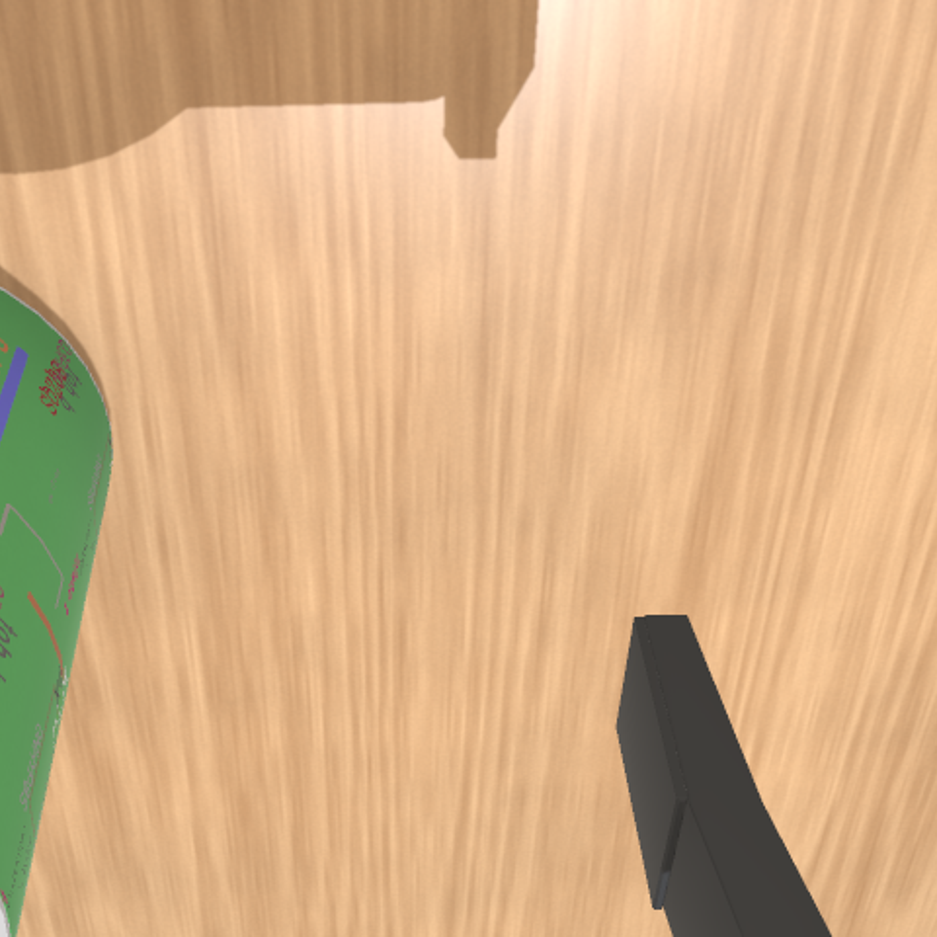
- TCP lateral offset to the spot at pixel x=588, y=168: Right by 4.7 cm
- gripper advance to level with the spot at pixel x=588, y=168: 10.5 cm
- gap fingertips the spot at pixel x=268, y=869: 19.9 cm
